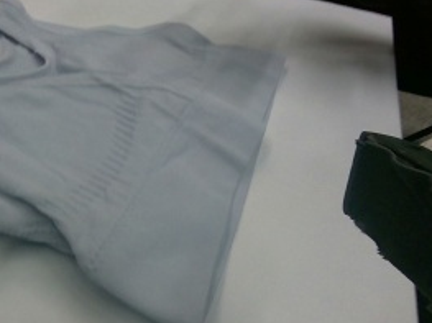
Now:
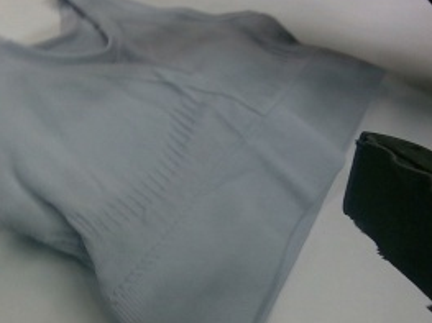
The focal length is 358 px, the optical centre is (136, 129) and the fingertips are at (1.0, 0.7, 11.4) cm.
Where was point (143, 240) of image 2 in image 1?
[109, 214]
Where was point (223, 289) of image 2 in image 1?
[184, 243]
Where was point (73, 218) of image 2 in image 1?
[43, 206]
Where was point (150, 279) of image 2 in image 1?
[121, 244]
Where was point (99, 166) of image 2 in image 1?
[58, 162]
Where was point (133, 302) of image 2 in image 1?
[110, 265]
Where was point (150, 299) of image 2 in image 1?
[124, 260]
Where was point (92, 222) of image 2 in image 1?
[61, 206]
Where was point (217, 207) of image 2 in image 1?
[167, 179]
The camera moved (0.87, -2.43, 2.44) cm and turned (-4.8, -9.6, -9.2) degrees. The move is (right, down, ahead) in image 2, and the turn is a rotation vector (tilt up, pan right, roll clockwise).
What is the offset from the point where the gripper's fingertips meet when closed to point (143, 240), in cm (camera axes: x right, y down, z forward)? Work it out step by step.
Match in image 1: (109, 214)
Lens distortion: small
Corrected for the turn = (109, 214) rotated by (4.8, 9.6, 9.2) degrees = (158, 182)
Shift in y = 182 − 240 = -58 px
Pixels from centre = 182 − 129 = 53 px
Depth = (focal length × move down − pixels from centre × move ahead) / shift = (358 × (-2.43) − 53 × 2.44) / (-58) = (-869.94 − 129.32) / (-58) = -999.26 / (-58) = 17.2 cm
Right of the camera = (x − centre x) × depth / focal length = (143 − 136) × 17.2 / 358 = 0.3 cm
Down from the camera = (y − centre y) × depth / focal length = (240 − 129) × 17.2 / 358 = 5.3 cm
Offset = (right, down, depth) − fingertips = (0.3, 5.3, 17.2) − (1.0, 0.7, 11.4) = (-0.7, 4.6, 5.8) cm
Between the fingers? no
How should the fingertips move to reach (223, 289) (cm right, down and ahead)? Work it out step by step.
Match in image 1: (184, 243)
Lens distortion: small
Corrected for the turn = (184, 243) rotated by (4.8, 9.6, 9.2) degrees = (228, 225)
Shift in y = 225 − 289 = -64 px
Pixels from centre = 225 − 129 = 96 px
Depth = (focal length × move down − pixels from centre × move ahead) / shift = (358 × (-2.43) − 96 × 2.44) / (-64) = (-869.94 − 234.24) / (-64) = -1104.18 / (-64) = 17.3 cm
Right of the camera = (x − centre x) × depth / focal length = (223 − 136) × 17.3 / 358 = 4.2 cm
Down from the camera = (y − centre y) × depth / focal length = (289 − 129) × 17.3 / 358 = 7.7 cm
Offset = (right, down, depth) − fingertips = (4.2, 7.7, 17.3) − (1.0, 0.7, 11.4) = (3.2, 7.0, 5.9) cm
Between the fingers? no
